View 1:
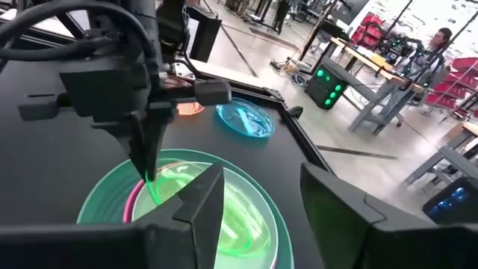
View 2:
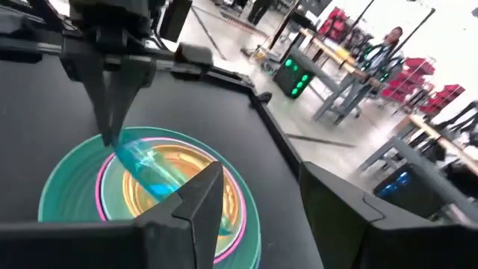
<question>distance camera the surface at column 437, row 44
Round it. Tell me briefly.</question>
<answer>It's 12 feet away.</answer>
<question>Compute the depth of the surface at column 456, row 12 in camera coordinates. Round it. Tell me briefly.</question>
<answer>Looks like 12 feet.</answer>
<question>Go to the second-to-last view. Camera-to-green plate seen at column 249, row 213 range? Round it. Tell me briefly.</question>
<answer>I'd say 1 foot.</answer>
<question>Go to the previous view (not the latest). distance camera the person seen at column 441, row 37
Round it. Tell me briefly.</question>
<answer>That's 10 feet.</answer>
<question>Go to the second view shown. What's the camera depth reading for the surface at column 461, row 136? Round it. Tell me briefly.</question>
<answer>I'd estimate 8 feet.</answer>
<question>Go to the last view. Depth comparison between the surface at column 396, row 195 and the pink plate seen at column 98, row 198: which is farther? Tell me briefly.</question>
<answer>The surface at column 396, row 195 is farther.</answer>
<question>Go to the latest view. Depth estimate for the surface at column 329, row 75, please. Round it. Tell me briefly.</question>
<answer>It's about 11 feet away.</answer>
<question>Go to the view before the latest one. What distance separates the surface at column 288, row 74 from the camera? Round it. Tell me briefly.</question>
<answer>Maybe 13 feet.</answer>
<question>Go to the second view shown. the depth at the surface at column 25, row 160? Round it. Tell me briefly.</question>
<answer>About 1 foot from the camera.</answer>
